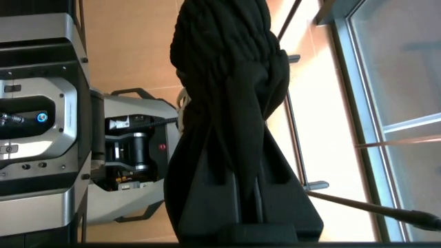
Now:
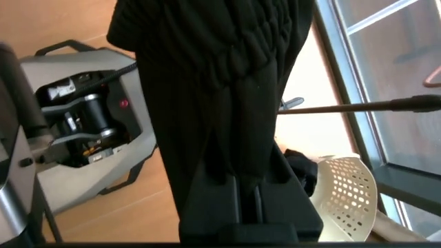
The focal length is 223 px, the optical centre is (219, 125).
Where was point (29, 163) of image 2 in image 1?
[87, 178]
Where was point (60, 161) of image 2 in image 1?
[95, 181]
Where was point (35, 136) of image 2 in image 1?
[95, 159]
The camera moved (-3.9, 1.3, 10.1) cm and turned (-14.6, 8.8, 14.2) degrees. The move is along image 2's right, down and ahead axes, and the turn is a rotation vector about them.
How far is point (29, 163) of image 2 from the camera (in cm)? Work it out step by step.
Same point in image 1: (87, 178)
Lens distortion: small
Corrected for the turn = (87, 178) rotated by (14.6, -8.8, -14.2) degrees = (56, 160)
Disparity in x = 56 - 29 = 27 px
Pixels from centre = 56 - 219 = -163 px
Depth = (focal length * move right - pixels from centre * move ahead) / disparity = (223 * (-3.9) - (-163) * 10.1) / 27 = (-869.7 - (-1646.3)) / 27 = 776.6 / 27 = 28.8 cm
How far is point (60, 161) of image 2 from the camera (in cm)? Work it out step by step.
Same point in image 1: (95, 181)
Lens distortion: small
Corrected for the turn = (95, 181) rotated by (14.6, -8.8, -14.2) degrees = (66, 160)
Disparity in x = 66 - 60 = 6 px, too small to triangulate
Depth ≈ 90.9 cm
